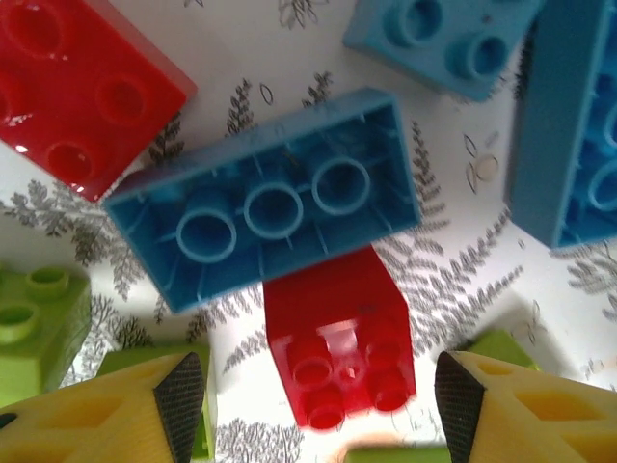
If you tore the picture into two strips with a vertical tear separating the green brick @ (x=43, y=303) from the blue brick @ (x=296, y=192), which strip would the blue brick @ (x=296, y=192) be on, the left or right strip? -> right
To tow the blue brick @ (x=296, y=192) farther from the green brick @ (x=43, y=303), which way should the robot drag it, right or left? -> right
